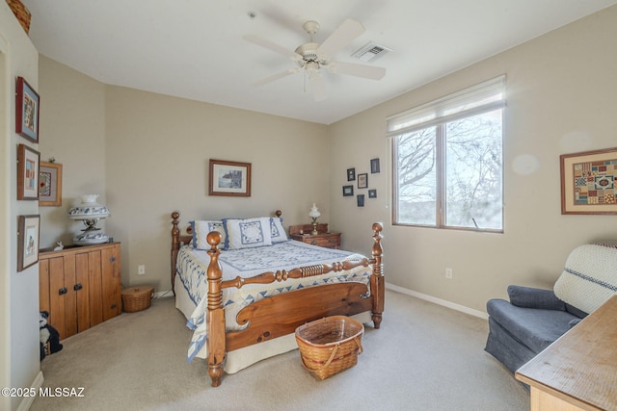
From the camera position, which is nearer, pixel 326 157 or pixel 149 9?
pixel 149 9

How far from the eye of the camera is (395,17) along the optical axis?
6.99 ft

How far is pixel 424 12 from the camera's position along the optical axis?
6.80ft

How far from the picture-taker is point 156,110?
354 cm

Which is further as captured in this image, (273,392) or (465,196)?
(465,196)

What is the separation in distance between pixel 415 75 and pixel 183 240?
11.4ft

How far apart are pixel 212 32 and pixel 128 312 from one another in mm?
2986

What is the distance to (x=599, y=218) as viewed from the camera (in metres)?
2.11

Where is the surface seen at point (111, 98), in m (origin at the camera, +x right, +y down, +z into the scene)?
(-2.34, -1.27, 3.28)

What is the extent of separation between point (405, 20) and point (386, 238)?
259 cm

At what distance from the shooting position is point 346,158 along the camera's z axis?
4.57 meters

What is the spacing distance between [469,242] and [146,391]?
311cm

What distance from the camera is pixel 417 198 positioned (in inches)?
140

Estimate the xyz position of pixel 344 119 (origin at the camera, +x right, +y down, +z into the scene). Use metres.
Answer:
(0.61, -1.44, 4.64)

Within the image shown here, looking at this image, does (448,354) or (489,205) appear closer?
(448,354)

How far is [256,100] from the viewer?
3.81 metres

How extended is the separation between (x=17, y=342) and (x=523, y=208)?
3.80m

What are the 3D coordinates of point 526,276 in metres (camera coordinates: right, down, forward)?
(1.99, 0.65, 2.52)

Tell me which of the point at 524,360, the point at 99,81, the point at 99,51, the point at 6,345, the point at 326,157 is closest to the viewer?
the point at 6,345

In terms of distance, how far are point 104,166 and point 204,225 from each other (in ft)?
4.38

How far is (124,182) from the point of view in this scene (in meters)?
3.36

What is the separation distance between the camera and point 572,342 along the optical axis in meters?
0.92

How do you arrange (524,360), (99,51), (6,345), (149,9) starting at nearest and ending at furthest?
(6,345)
(524,360)
(149,9)
(99,51)
